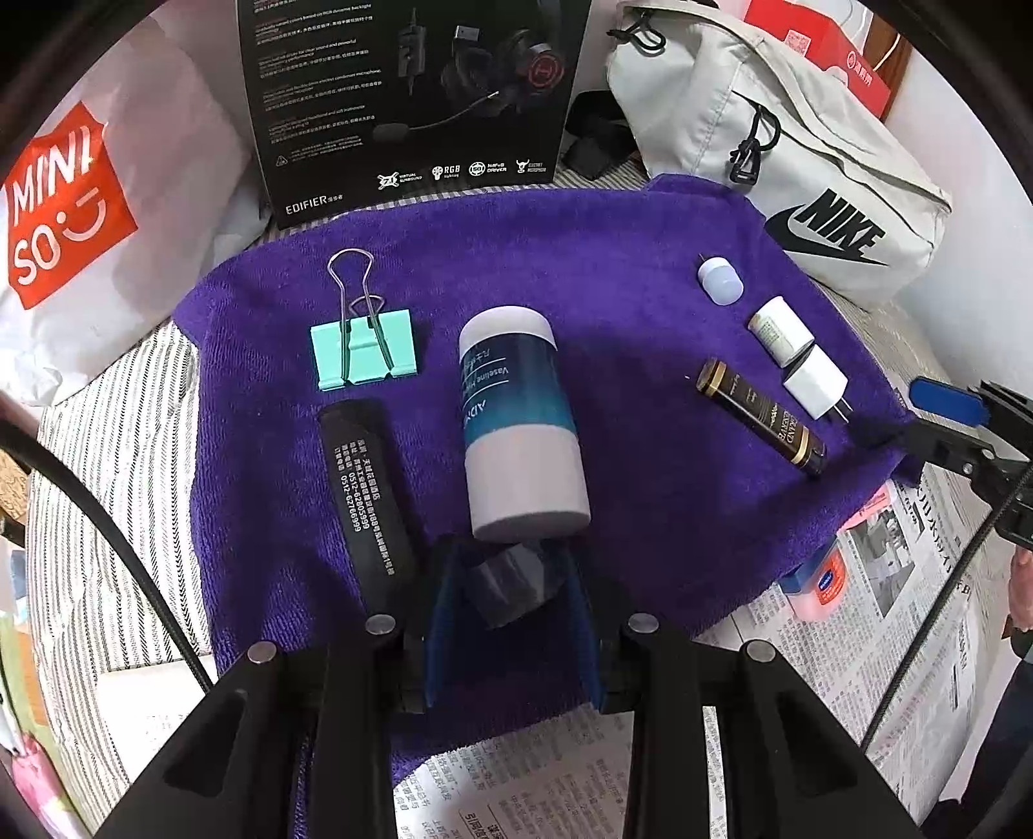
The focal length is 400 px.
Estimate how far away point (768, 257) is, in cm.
20.6
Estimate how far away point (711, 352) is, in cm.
18.3
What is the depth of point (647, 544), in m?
0.135
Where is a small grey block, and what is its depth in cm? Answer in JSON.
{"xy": [512, 584], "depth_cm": 10.2}
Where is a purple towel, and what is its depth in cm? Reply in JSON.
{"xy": [645, 272], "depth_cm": 20.5}
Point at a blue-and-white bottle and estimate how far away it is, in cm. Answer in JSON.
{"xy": [516, 413], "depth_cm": 11.3}
